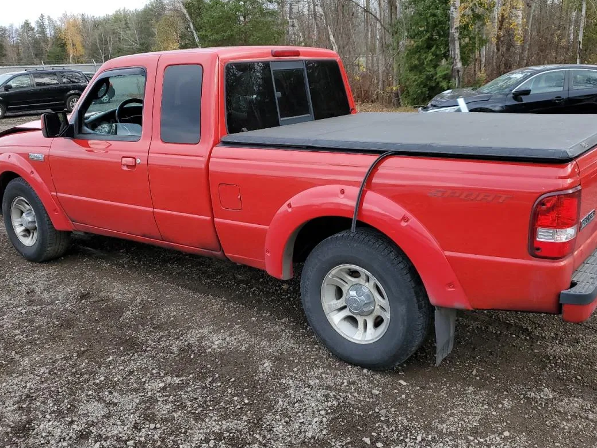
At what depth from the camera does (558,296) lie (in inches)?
100

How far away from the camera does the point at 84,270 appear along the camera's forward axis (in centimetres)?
531

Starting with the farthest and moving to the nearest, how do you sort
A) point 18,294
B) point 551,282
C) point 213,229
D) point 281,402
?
point 18,294, point 213,229, point 281,402, point 551,282

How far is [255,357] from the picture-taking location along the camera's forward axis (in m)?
3.57

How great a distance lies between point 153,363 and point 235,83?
1.99m

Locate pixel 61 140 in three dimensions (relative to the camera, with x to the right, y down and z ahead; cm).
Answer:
(-209, -74, 488)

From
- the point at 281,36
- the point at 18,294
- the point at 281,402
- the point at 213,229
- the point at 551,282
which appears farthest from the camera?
the point at 281,36

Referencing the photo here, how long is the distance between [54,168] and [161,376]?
2.48 meters

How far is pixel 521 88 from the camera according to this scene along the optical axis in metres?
10.8

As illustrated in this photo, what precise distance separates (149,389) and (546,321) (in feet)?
8.82

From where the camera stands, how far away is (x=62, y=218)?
5108mm

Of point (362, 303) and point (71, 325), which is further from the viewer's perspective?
point (71, 325)

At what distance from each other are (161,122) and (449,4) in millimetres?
14543

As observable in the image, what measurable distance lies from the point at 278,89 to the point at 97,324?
226cm

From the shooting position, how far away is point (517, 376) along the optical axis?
10.4 ft

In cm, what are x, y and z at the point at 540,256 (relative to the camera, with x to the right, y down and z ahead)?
(113, 15, 251)

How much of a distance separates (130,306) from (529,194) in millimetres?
3232

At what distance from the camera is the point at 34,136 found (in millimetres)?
5213

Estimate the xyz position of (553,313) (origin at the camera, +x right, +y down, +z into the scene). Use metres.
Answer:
(1.24, 0.43, 2.61)

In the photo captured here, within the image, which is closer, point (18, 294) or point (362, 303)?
point (362, 303)

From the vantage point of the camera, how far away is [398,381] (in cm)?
321

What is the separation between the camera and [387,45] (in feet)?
62.8
